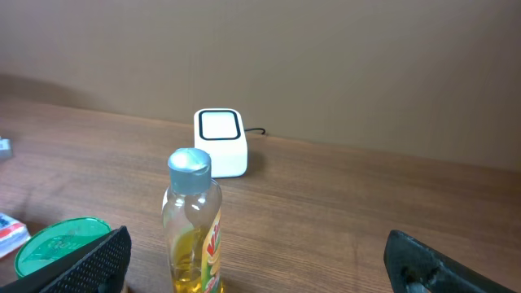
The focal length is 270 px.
Q1. From the camera's point of view, which way should the gripper move to reach the green-lidded round jar, right or left?
A1. Left.

Q2. Which direction, left or right, would the green-lidded round jar need to go to end up on the other side of the bottle @ (192, 207) as seen by the camera?
A2. Right.

